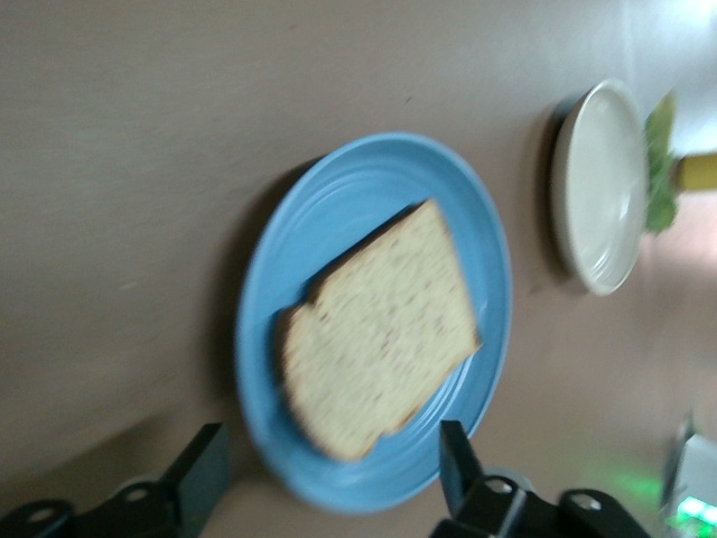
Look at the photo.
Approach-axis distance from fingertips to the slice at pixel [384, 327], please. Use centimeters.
Estimated 7.3 cm.
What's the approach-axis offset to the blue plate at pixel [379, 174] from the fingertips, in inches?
Approximately 3.5 in.
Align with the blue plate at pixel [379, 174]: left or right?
Right, as far as I can tell.
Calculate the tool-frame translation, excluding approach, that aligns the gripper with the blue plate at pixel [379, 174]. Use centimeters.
The gripper should go 2.0 cm right and 11.0 cm up.
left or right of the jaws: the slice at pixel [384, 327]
The slice at pixel [384, 327]? right.
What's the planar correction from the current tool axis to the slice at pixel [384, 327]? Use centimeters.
Aligning the claw with the slice at pixel [384, 327] in the gripper's own frame takes 2.2 cm right and 2.7 cm up.
